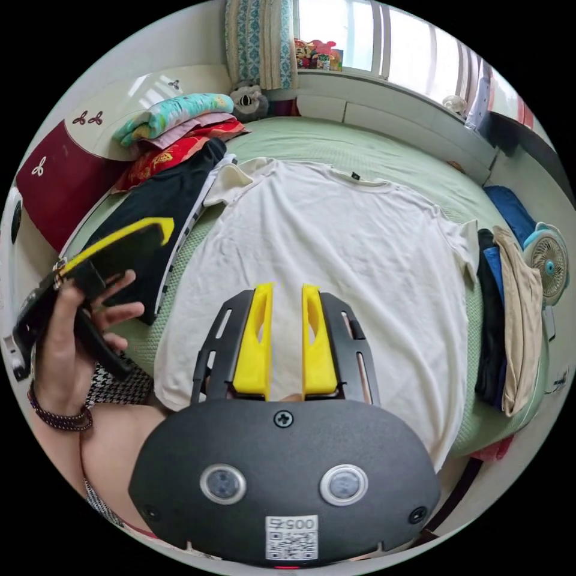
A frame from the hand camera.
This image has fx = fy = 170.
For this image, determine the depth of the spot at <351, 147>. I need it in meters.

0.512

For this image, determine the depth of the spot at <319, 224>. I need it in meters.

0.275

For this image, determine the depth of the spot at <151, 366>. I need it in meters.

0.203

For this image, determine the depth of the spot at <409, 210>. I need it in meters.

0.304

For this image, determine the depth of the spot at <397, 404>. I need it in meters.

0.154

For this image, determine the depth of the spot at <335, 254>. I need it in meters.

0.247

